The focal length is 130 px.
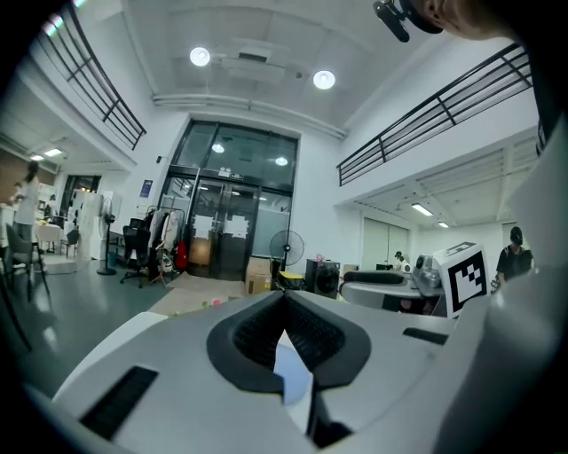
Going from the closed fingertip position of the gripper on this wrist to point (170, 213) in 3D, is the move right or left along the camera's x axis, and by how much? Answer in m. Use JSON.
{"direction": "left", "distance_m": 2.578}

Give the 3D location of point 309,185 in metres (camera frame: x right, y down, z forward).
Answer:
(0.791, -1.206, 3.954)

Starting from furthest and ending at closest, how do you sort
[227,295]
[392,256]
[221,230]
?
[392,256] > [221,230] > [227,295]

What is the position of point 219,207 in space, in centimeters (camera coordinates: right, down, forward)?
(-174.4, -48.2, 348.9)

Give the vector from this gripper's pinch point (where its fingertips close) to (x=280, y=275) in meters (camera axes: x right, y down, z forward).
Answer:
(-0.076, 1.028, 2.697)

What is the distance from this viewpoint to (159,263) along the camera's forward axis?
91.13 inches

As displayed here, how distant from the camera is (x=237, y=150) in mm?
3823

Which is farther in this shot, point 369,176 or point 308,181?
point 308,181

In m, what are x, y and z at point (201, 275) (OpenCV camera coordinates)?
(-2.190, 1.352, 3.198)

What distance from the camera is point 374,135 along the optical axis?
9.222ft

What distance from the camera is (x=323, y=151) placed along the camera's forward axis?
4.226 m

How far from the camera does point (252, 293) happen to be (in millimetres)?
2608

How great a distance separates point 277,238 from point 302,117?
395.9 cm

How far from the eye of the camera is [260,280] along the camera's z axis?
2667 mm

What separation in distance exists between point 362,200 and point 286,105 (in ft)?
12.871

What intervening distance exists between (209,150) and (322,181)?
3.692 metres

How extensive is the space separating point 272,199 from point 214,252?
7.251ft

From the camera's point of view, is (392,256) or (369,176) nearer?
(369,176)

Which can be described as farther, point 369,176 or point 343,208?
point 343,208

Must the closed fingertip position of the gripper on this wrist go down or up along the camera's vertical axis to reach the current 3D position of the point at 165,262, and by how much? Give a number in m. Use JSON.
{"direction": "down", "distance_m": 0.821}

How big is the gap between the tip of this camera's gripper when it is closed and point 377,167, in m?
3.459

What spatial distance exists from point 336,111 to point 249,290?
5.600 meters

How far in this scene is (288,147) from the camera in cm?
428.7

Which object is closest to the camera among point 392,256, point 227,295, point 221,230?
point 227,295

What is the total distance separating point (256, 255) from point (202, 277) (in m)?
1.599

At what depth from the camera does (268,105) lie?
10.900 feet

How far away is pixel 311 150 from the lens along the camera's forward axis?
4.110 metres
